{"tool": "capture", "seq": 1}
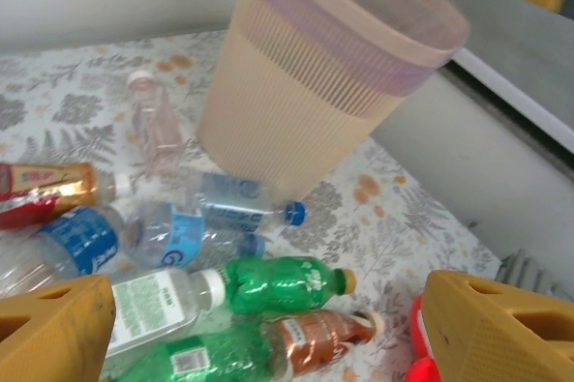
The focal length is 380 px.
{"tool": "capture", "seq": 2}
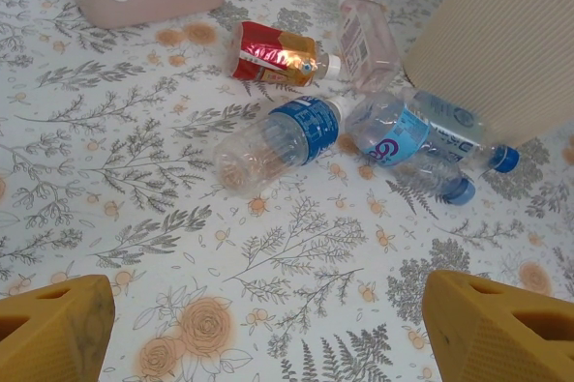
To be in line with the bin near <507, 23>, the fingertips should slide ten inches right.
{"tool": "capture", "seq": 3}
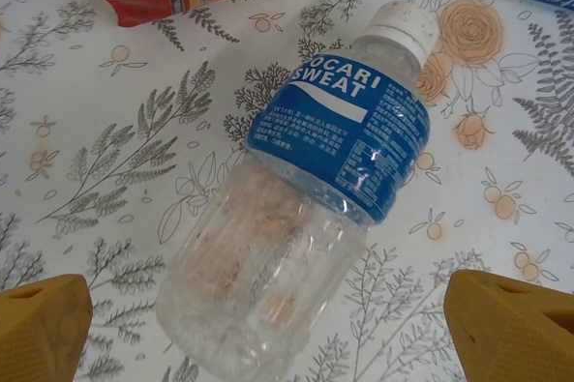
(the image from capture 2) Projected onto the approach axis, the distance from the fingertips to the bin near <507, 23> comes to fourteen inches.
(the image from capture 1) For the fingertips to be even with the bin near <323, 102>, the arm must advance thirteen inches.
